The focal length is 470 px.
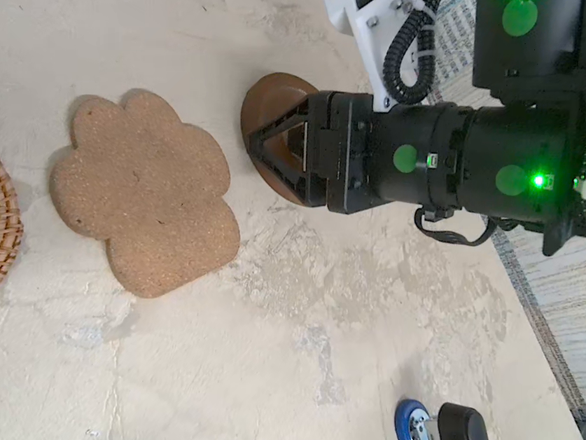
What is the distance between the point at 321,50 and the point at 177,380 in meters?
0.323

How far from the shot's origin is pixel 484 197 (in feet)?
0.813

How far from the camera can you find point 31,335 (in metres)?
0.237

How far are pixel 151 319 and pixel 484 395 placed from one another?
336 mm

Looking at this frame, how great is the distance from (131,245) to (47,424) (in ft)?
0.317

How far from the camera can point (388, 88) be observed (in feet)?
0.936

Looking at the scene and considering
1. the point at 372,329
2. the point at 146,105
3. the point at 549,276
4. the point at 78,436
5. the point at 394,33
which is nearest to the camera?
the point at 78,436

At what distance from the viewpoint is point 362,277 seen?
398mm

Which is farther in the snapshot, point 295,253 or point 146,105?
point 295,253

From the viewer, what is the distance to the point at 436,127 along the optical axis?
263 mm

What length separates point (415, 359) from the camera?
405 mm

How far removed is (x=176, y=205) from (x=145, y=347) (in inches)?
3.35

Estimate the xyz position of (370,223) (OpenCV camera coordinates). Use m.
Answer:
(0.069, 0.003, 0.428)

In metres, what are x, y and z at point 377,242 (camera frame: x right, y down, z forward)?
(0.076, 0.019, 0.424)

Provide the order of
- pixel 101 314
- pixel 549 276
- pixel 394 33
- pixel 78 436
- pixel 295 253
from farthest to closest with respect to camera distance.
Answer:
pixel 549 276
pixel 295 253
pixel 394 33
pixel 101 314
pixel 78 436

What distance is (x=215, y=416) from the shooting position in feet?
0.919

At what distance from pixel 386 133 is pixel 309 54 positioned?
8.02 inches

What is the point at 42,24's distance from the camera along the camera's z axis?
29.5cm

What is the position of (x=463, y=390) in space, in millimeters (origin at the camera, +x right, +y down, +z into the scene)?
(159, 149, 433)

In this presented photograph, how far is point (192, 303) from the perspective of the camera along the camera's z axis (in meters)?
0.295

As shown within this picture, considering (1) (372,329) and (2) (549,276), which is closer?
(1) (372,329)

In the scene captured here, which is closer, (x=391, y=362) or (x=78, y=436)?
(x=78, y=436)

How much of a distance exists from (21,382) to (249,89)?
254mm
